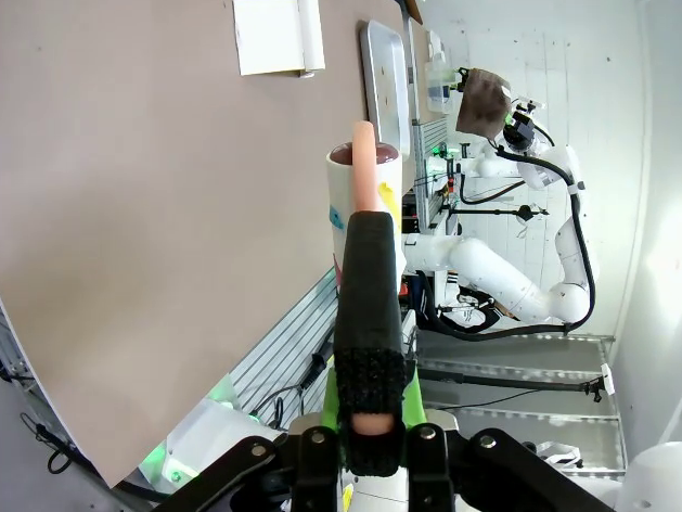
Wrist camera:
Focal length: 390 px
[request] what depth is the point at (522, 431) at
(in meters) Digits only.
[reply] 2.984
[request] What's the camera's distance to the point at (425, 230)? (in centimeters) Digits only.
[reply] 233.9
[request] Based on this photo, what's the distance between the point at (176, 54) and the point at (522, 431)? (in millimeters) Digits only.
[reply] 3628
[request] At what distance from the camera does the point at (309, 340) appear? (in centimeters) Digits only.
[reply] 93.6
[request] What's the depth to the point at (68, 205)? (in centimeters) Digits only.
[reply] 25.5
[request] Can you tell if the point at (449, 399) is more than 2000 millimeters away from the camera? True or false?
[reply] True.
